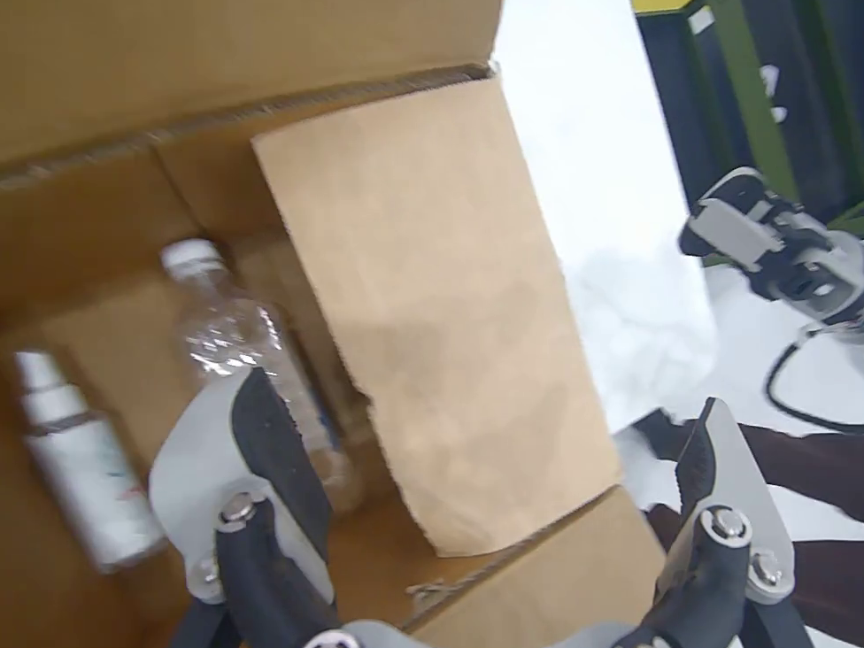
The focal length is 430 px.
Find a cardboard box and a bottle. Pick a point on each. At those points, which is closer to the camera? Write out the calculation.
Cardboard box: pixel (132, 142), depth ≈ 16.4 cm
Bottle: pixel (81, 457), depth ≈ 24.2 cm
Depths: 16.4 < 24.2
Answer: cardboard box
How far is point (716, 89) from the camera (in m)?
1.145
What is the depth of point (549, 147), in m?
0.396
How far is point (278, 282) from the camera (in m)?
0.296
